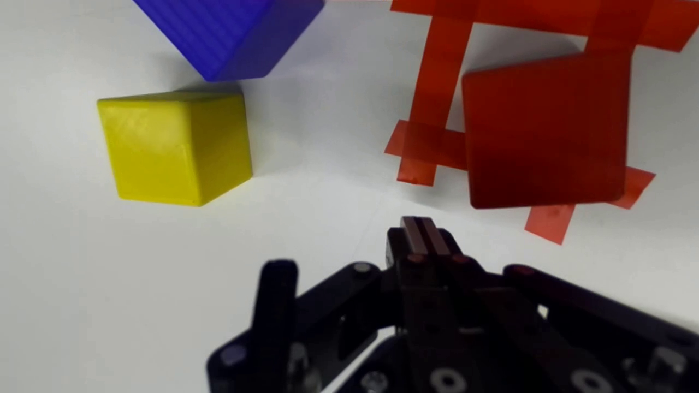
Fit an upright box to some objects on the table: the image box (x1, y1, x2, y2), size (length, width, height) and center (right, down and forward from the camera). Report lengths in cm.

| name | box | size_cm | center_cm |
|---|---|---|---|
| yellow cube | [97, 92, 252, 206] | [4.9, 4.8, 5.1] | [-8.4, -2.9, 19.3] |

